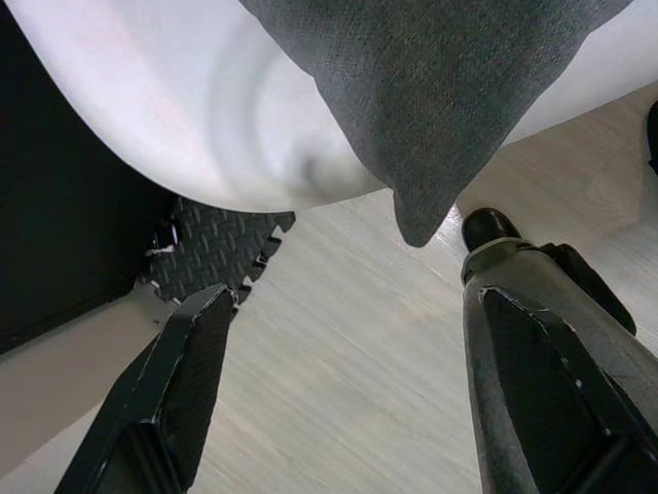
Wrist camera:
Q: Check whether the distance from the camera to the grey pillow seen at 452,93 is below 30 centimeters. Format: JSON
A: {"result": true}
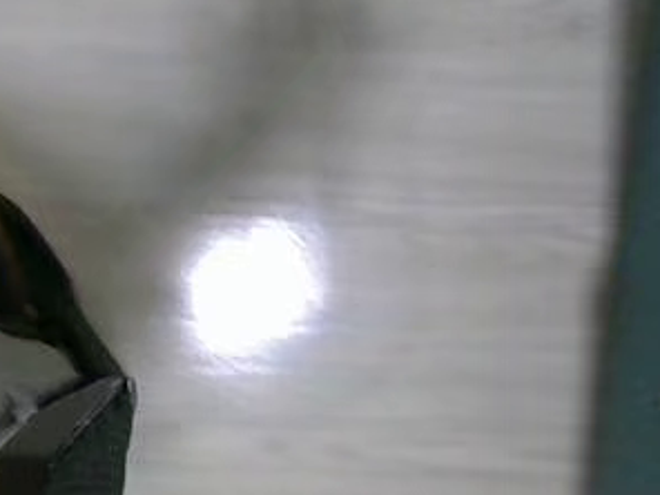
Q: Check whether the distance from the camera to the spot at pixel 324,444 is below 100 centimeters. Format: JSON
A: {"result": true}
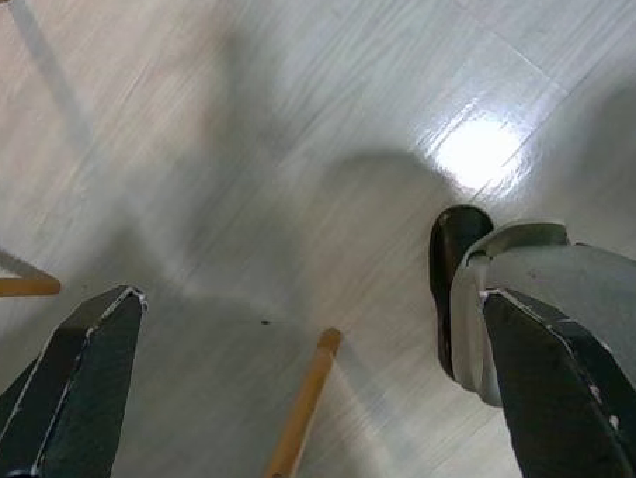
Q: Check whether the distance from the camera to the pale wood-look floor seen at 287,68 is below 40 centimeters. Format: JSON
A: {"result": false}
